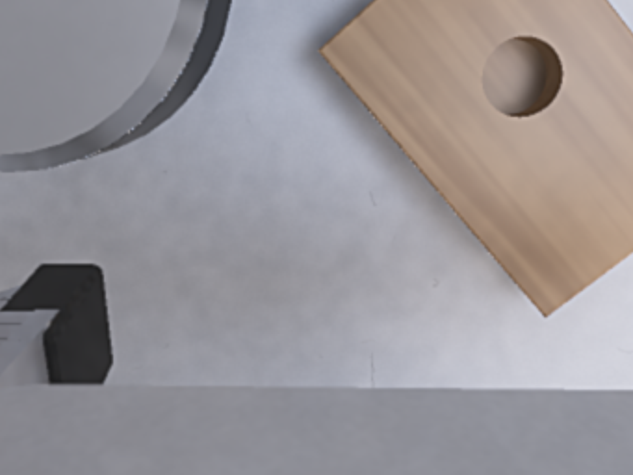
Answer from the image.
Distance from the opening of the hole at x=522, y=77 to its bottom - 0.4 inches
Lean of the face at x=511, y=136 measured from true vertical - 90°
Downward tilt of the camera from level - 76°
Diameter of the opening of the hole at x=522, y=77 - 0.7 inches
